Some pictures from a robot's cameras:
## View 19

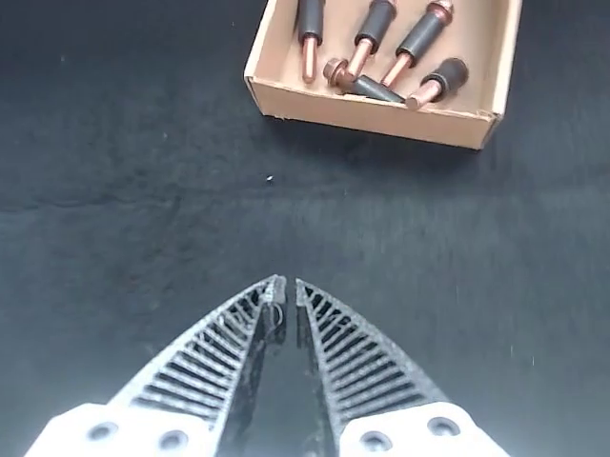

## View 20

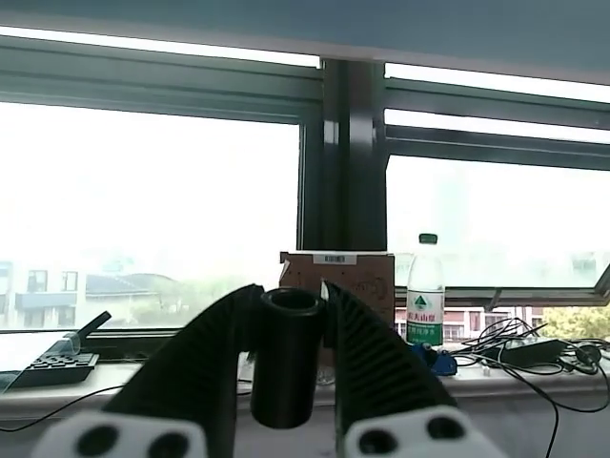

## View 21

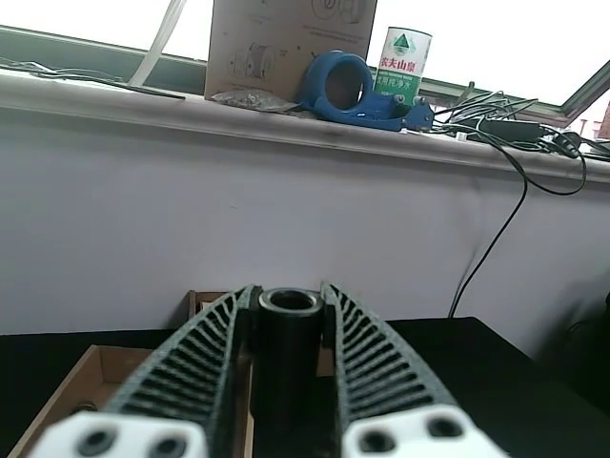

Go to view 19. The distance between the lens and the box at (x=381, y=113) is 26.8cm.
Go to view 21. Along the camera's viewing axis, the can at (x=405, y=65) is 53.2cm out.
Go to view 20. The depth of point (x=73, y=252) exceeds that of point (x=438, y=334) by 17.6cm.
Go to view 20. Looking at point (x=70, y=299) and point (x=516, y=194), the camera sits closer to point (x=70, y=299).
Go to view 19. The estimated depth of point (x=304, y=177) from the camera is 28.8cm.
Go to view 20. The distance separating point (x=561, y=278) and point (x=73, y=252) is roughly 120.6cm.
